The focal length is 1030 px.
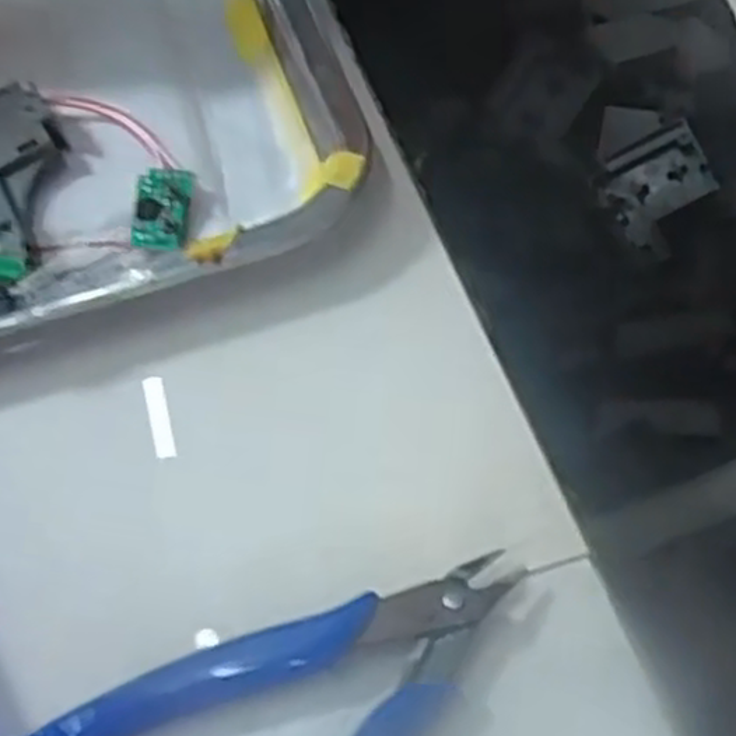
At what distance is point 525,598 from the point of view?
0.831 feet

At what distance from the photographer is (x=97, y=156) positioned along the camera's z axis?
0.375 metres

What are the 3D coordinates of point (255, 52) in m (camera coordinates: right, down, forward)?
(-0.042, -0.117, 0.390)

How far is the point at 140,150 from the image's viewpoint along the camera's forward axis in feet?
1.217

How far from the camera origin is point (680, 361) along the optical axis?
2.158 feet

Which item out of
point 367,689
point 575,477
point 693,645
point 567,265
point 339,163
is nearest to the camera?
point 367,689

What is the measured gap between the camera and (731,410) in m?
0.615

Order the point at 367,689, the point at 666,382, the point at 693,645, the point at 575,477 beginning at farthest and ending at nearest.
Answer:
the point at 666,382, the point at 575,477, the point at 693,645, the point at 367,689

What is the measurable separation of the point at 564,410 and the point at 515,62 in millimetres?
268

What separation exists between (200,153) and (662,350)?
0.396 metres

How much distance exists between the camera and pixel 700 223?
76.1 cm

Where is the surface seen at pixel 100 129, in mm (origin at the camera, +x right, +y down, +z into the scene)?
(-98, -87, 382)

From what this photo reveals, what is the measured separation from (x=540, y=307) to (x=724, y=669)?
299mm

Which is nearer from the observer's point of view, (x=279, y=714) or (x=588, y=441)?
(x=279, y=714)

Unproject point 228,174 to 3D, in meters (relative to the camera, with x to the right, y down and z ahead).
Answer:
(-0.048, -0.067, 0.360)

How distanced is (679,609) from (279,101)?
269 mm

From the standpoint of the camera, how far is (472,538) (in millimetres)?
274

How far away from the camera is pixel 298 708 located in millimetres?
240

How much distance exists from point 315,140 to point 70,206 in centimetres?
8.8

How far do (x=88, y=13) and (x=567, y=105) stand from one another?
0.412 m

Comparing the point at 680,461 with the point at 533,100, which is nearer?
the point at 680,461

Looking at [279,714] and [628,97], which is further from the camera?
[628,97]

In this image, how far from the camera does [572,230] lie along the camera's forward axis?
2.378 ft
